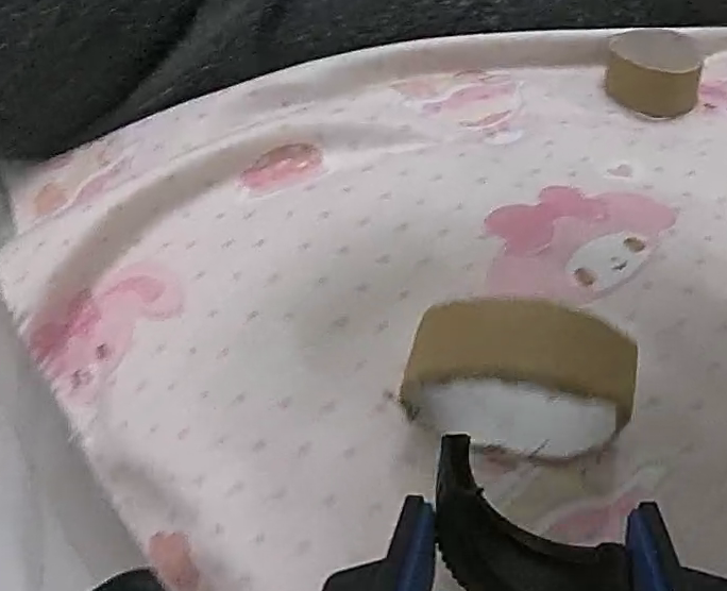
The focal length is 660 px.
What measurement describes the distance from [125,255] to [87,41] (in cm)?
9.3

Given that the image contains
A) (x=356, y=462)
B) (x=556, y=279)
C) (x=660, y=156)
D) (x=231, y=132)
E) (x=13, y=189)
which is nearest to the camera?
(x=356, y=462)

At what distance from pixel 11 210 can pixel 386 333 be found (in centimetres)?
20.5

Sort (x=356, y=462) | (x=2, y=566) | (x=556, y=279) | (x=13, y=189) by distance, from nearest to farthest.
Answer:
(x=356, y=462) < (x=556, y=279) < (x=13, y=189) < (x=2, y=566)

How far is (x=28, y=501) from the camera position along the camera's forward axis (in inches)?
26.24

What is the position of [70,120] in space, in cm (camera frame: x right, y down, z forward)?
(-13.3, -7.7, 26.4)

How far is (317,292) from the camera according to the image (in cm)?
19.9

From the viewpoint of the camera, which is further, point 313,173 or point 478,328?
point 313,173

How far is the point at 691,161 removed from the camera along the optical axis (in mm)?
220

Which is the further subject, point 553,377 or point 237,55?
point 237,55

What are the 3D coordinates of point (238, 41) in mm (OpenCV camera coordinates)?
(-56, -103, 254)

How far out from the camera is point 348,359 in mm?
183

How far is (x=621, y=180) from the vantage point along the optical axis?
0.21 metres

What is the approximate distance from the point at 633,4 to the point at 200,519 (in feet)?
0.93

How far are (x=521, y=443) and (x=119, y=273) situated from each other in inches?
6.06

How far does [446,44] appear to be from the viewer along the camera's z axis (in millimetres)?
268

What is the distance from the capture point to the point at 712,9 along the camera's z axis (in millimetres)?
280

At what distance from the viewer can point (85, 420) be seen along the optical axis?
216 mm

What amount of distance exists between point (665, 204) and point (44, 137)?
26.0 cm

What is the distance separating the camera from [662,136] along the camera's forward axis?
0.762 ft

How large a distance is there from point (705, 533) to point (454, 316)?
0.08m

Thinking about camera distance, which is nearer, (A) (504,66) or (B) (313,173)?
(B) (313,173)

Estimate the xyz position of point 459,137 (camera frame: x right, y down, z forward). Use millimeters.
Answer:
(34, -59, 238)
